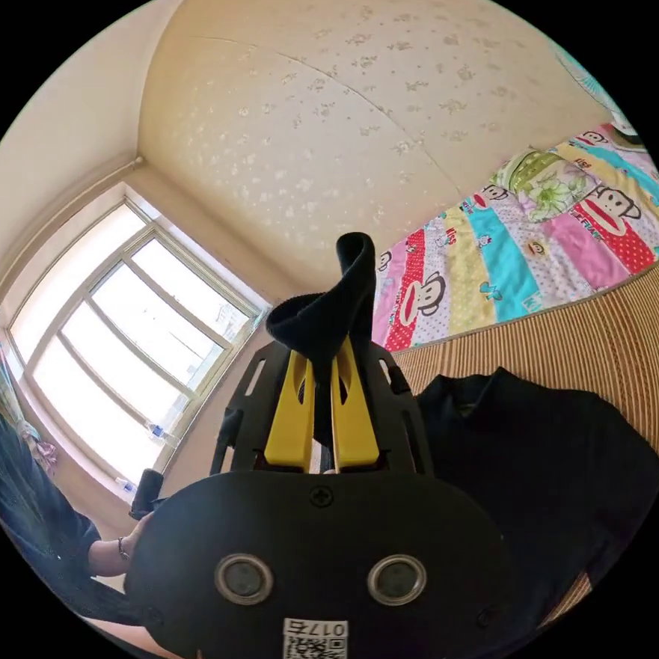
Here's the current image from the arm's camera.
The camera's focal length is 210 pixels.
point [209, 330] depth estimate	1.73 meters
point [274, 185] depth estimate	1.33 meters
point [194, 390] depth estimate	1.55 meters
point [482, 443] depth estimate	0.28 meters
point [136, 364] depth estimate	1.29 meters
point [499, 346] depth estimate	0.38 meters
